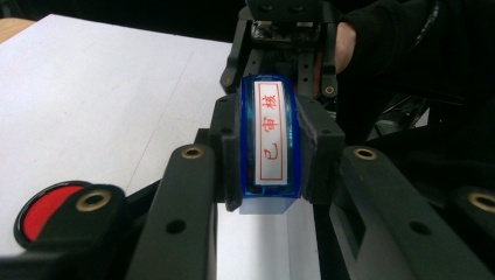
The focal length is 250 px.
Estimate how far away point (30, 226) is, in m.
0.215
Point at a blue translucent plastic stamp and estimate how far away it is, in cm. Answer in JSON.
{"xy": [270, 156], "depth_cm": 8.1}
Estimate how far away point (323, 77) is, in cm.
16.6
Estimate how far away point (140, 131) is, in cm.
32.2
